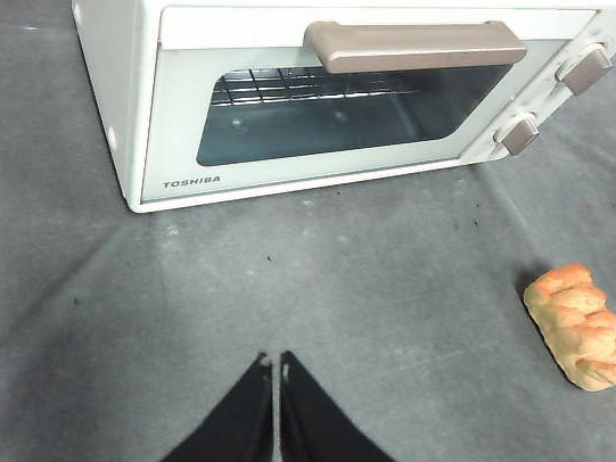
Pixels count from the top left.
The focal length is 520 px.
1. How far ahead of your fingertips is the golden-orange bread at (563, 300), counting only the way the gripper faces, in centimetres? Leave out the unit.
26.9
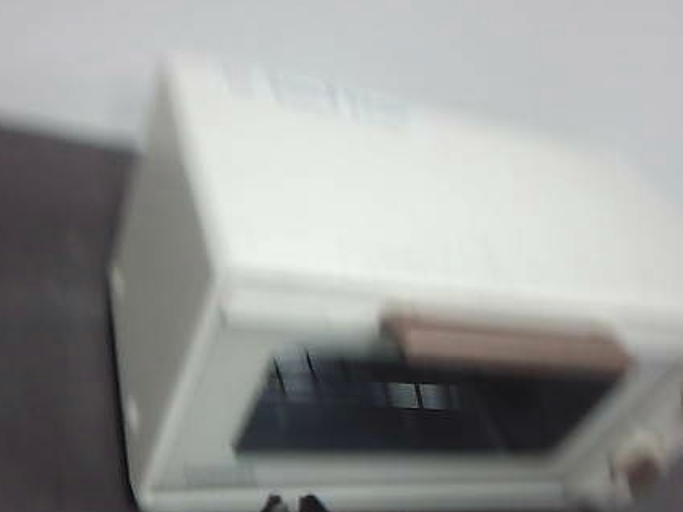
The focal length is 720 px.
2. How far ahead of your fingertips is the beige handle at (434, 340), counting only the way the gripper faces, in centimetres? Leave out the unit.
18.3
